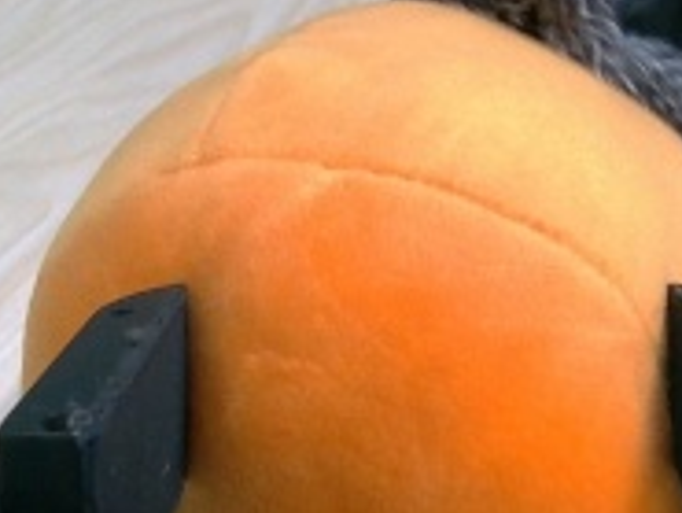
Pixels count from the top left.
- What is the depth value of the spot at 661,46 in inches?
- The spot at 661,46 sits 5.9 inches from the camera.
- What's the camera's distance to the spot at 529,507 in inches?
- The estimated depth of the spot at 529,507 from the camera is 3.1 inches.
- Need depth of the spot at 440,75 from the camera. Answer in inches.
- The camera sees the spot at 440,75 at a depth of 3.8 inches.
